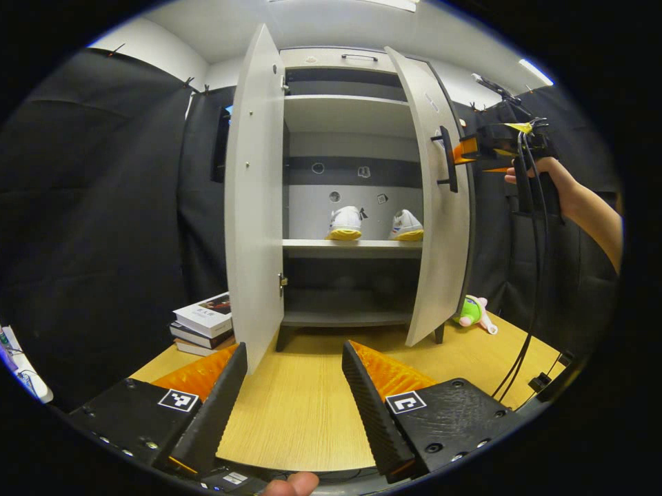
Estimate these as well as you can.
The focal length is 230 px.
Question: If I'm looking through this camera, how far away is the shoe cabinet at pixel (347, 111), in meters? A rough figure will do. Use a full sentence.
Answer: The shoe cabinet at pixel (347, 111) lies at roughly 0.52 m from the camera.

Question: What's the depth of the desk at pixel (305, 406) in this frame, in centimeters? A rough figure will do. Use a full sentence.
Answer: From the lens, the desk at pixel (305, 406) is about 33 cm away.

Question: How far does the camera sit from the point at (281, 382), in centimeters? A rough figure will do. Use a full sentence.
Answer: The distance from the camera to the point at (281, 382) is 41 cm.

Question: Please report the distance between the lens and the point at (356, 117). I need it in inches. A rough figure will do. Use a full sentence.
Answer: From where the picture was taken, the point at (356, 117) is about 22 in away.

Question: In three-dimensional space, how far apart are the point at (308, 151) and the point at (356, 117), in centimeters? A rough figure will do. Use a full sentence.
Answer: The 3D distance between the point at (308, 151) and the point at (356, 117) comes to 22 cm.

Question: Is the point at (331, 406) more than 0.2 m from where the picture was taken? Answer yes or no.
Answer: yes

